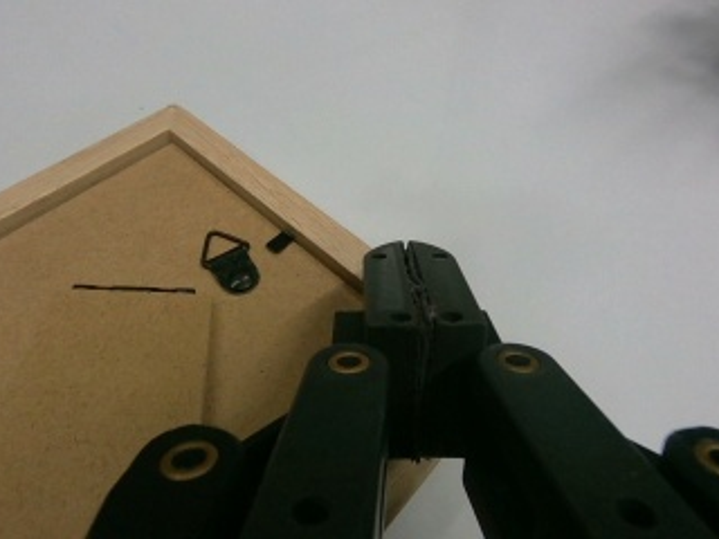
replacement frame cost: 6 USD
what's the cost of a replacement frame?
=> 6 USD
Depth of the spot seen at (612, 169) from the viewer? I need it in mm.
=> 188 mm
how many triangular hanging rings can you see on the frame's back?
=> There is one triangular hanging ring.
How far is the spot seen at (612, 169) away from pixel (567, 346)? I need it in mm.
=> 85 mm
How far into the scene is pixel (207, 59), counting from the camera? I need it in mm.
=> 211 mm
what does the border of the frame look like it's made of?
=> light-coloured wood
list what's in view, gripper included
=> The back of a picture frame with a hanging ring on it, a black gripper, and a pale plain surface behind them.
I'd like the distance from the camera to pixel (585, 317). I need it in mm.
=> 149 mm
